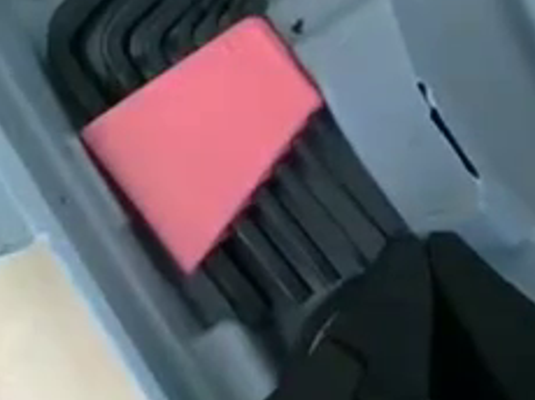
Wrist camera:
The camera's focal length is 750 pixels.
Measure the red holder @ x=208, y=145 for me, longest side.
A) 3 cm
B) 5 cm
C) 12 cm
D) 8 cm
A
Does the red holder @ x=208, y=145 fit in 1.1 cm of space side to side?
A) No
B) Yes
A
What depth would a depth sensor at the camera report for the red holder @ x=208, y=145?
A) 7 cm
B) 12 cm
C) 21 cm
B
